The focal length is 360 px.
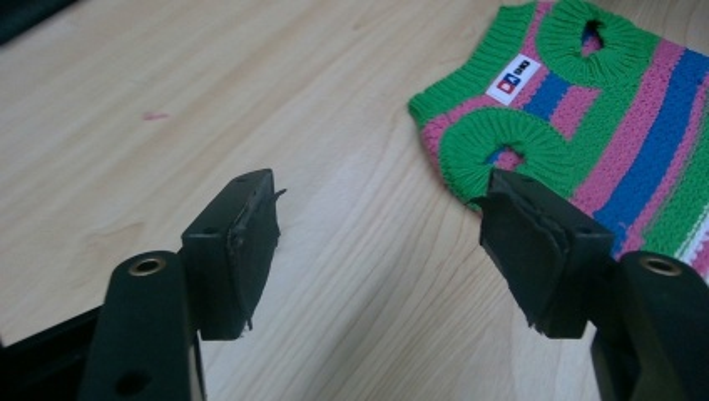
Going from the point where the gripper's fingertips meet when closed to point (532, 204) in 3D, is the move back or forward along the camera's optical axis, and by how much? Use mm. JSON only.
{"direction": "back", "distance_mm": 28}

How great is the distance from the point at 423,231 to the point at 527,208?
8.7 centimetres

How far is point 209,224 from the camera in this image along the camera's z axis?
75 mm

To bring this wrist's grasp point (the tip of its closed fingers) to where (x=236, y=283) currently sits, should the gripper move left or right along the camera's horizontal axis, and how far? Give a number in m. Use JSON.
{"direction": "left", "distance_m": 0.034}

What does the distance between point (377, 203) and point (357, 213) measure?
0.011 m

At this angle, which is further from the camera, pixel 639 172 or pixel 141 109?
pixel 141 109

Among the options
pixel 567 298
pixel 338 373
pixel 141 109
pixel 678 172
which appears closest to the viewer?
pixel 567 298

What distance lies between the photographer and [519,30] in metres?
0.219

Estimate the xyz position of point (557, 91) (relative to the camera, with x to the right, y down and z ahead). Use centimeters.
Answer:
(11.1, -6.0, 19.7)

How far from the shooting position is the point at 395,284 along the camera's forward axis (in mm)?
159

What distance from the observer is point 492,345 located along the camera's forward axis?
146 millimetres

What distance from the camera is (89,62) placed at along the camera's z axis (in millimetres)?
231

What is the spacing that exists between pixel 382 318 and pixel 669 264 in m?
0.105

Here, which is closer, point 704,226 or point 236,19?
point 704,226

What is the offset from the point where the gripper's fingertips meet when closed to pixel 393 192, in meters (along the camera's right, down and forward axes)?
(0.009, -0.006, 0.068)

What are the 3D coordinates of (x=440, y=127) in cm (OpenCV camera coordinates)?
(4.4, -3.8, 18.7)

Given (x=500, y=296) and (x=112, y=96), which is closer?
(x=500, y=296)

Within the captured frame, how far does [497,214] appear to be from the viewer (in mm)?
94

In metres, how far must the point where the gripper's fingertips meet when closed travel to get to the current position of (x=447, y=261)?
0.065

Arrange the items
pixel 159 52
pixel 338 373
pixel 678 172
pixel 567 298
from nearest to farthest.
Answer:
pixel 567 298, pixel 338 373, pixel 678 172, pixel 159 52

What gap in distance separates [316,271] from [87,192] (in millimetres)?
129

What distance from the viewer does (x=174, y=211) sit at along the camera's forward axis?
180 millimetres

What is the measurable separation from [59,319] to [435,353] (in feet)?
0.532

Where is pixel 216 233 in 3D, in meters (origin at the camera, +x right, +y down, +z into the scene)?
(-0.027, 0.006, 0.072)

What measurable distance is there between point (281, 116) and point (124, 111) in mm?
94

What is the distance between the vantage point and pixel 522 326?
148 millimetres

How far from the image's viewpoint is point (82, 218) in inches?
7.09
